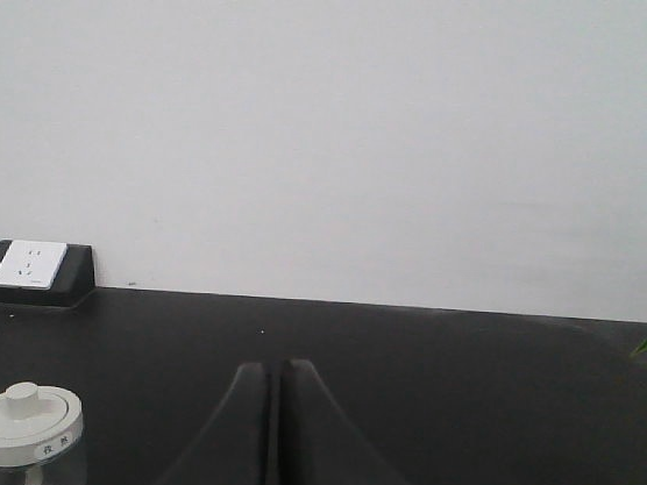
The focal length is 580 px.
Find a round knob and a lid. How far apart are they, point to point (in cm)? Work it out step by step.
Round knob: pixel (22, 396), depth ≈ 41.4 cm
Lid: pixel (30, 423), depth ≈ 41.1 cm
Gap across the image ≈ 2.0 cm
Depth gap = 41.4 − 41.1 = 0.3 cm
Total distance = √(gap across the image² + depth gap²) = √(2.0² + 0.3²) = 2.0 cm
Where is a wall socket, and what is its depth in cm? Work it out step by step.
Position in the image: (30, 264)
Opposite edges: (1, 262), (58, 266)
Apparent size = √((58 − 1)² + (266 − 262)²) = 57 px
Actual size ≈ 8.5 cm
Distance from the camera = focal length × actual size ÷ apparent size = 580 × 8.5 ÷ 57 = 86.5 cm
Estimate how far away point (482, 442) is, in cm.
54.9
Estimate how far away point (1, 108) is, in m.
0.83
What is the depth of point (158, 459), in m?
0.51
